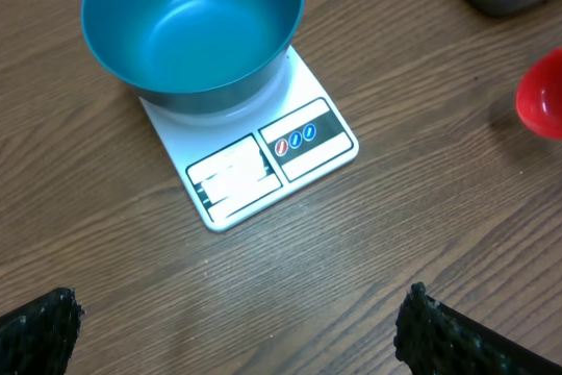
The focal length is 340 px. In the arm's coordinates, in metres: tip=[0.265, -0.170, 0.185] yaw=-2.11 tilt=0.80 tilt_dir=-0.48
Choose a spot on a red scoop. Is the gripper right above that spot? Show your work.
Red scoop: pixel (546, 90)
Going straight down, the gripper lands at: (256, 307)
Offset right in the image ≈ 0.227 m
Offset up in the image ≈ 0.159 m
Image right, in the arm's axes = (cos(yaw), sin(yaw)) = (cos(-2.11), sin(-2.11)) = (-0.513, -0.858)
Image up, in the arm's axes = (-sin(yaw), cos(yaw)) = (0.858, -0.513)
Move = offset right × image right + offset up × image up = 0.227 × (-0.513, -0.858) + 0.159 × (0.858, -0.513) = (0.020, -0.276) m
New position = tip + move = (0.265, -0.170) + (0.020, -0.276) = (0.285, -0.446) m
Length of the move = √(0.020² + (-0.276)²) = 0.277 m
Lined up (within 0.02 m)? 0.277 ≥ 0.02, so no
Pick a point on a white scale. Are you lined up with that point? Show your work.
White scale: pixel (253, 150)
Going straight down, the gripper lands at: (256, 307)
Offset right in the image ≈ -0.001 m
Offset up in the image ≈ 0.131 m
Image right, in the arm's axes = (cos(yaw), sin(yaw)) = (cos(-2.11), sin(-2.11)) = (-0.513, -0.858)
Image up, in the arm's axes = (-sin(yaw), cos(yaw)) = (0.858, -0.513)
Move = offset right × image right + offset up × image up = -0.001 × (-0.513, -0.858) + 0.131 × (0.858, -0.513) = (0.113, -0.066) m
New position = tip + move = (0.265, -0.170) + (0.113, -0.066) = (0.378, -0.236) m
Length of the move = √(0.113² + (-0.066)²) = 0.131 m
Lined up (within 0.02 m)? 0.131 ≥ 0.02, so no
